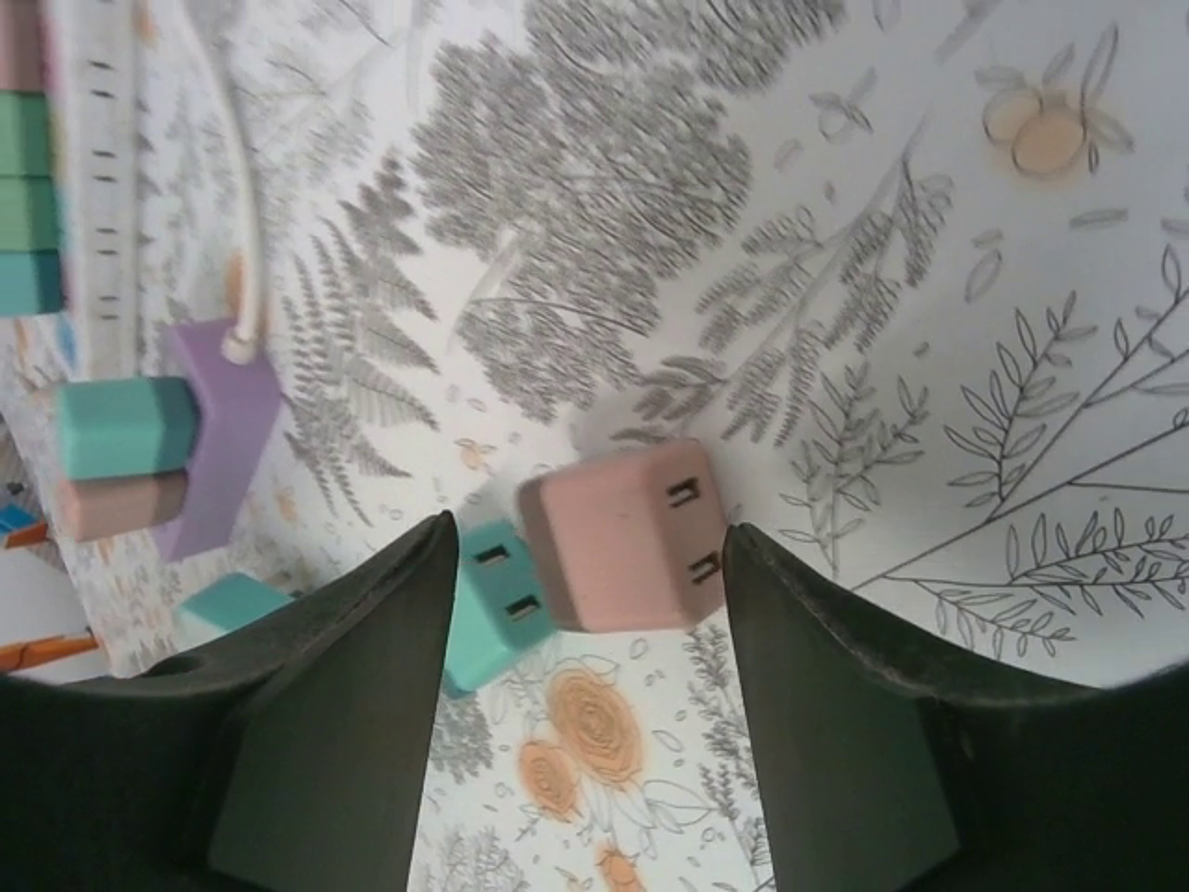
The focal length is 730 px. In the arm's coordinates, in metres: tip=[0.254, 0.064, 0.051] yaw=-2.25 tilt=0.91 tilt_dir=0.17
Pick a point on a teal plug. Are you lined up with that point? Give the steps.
Teal plug: pixel (121, 428)
Spot straight below the gripper: (637, 515)
Error right in the picture ≈ -0.230 m
Error up in the picture ≈ -0.020 m (measured parallel to the ground, though from here the point appears above the landing spot)
Picture right, in the arm's axes = (cos(yaw), sin(yaw)) = (cos(-2.25), sin(-2.25)) = (-0.628, -0.778)
Picture up, in the arm's axes = (-sin(yaw), cos(yaw)) = (0.778, -0.628)
Move = error right * picture right + error up * picture up = -0.230 * (-0.628, -0.778) + (-0.020) * (0.778, -0.628) = (0.129, 0.192) m
Goal = tip + move = (0.254, 0.064) + (0.129, 0.192) = (0.383, 0.256) m
Length of the move = sqrt(0.129^2 + 0.192^2) = 0.231 m
Lined up (within 0.02 m)? 0.231 >= 0.02, so no
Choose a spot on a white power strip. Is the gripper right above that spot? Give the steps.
White power strip: pixel (93, 32)
Spot straight below the gripper: (637, 515)
Error right in the picture ≈ -0.315 m
Error up in the picture ≈ 0.135 m
Picture right, in the arm's axes = (cos(yaw), sin(yaw)) = (cos(-2.25), sin(-2.25)) = (-0.628, -0.778)
Picture up, in the arm's axes = (-sin(yaw), cos(yaw)) = (0.778, -0.628)
Move = error right * picture right + error up * picture up = -0.315 * (-0.628, -0.778) + 0.135 * (0.778, -0.628) = (0.303, 0.160) m
Goal = tip + move = (0.254, 0.064) + (0.303, 0.160) = (0.557, 0.224) m
Length of the move = sqrt(0.303^2 + 0.160^2) = 0.343 m
Lined up (within 0.02 m)? 0.343 >= 0.02, so no
